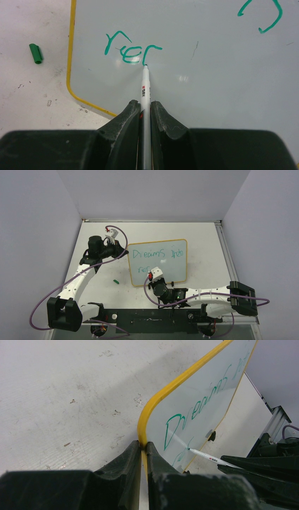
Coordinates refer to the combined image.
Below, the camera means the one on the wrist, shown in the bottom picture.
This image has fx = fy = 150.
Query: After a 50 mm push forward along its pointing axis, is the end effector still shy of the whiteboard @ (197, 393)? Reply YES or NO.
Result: YES
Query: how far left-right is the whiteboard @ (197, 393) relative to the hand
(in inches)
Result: The lateral move that lines the hand up with the whiteboard @ (197, 393) is 2.6 in to the right.
